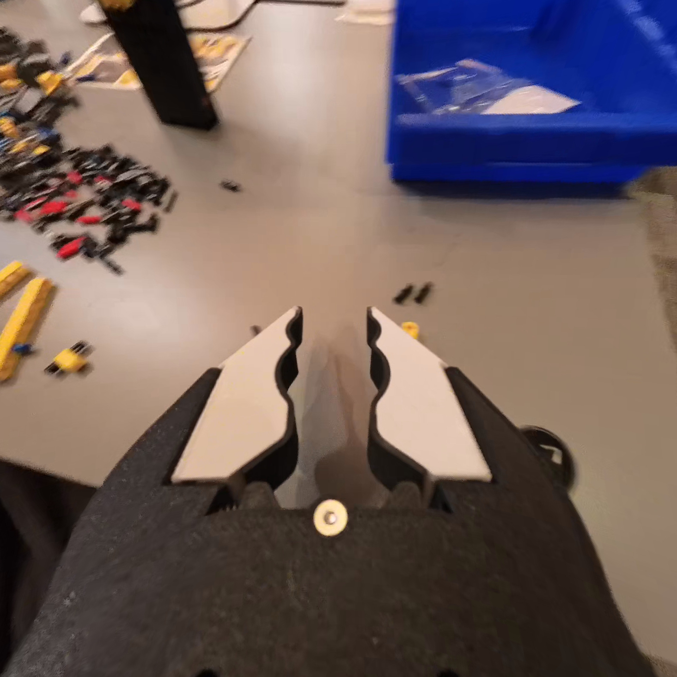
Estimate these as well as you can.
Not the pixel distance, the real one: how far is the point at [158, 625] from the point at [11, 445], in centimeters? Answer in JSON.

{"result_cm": 19.0}

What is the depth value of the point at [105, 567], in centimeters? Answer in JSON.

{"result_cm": 4.9}

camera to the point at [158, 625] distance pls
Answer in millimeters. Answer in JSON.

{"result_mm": 40}

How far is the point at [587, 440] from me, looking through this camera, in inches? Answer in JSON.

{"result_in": 5.7}

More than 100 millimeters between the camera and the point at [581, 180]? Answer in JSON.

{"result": true}

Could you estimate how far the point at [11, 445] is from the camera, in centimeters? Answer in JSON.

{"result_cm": 15.4}

